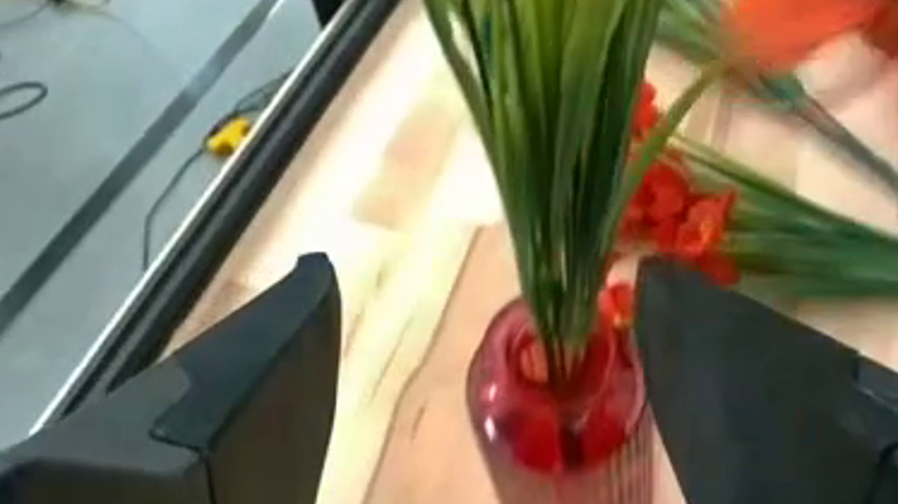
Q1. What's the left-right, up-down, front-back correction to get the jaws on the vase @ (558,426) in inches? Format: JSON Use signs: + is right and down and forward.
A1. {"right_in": 1.0, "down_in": 3.1, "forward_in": 2.7}

